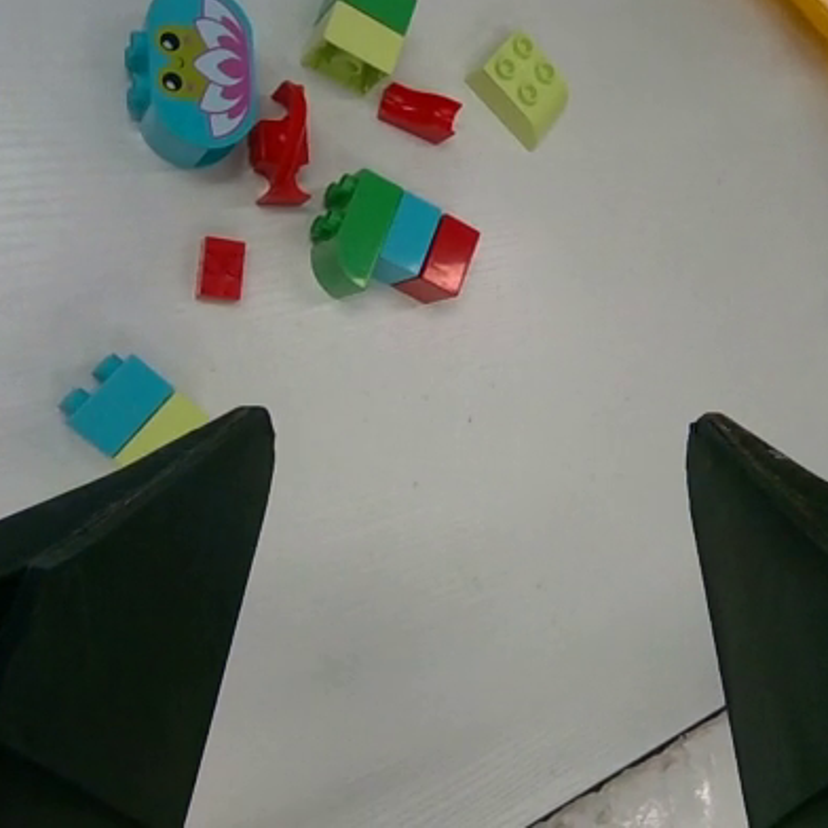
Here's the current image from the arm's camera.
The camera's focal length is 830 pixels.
**Should I tell a person facing the camera to turn to their left from the small green plastic brick @ (516,83) to find the pale yellow-green square plastic brick @ (355,51)?**
No

**Which side of the pale yellow-green square plastic brick @ (355,51) is the midpoint between the small green plastic brick @ (516,83) and the pale yellow-green square plastic brick @ (355,51), left or right?**
Right

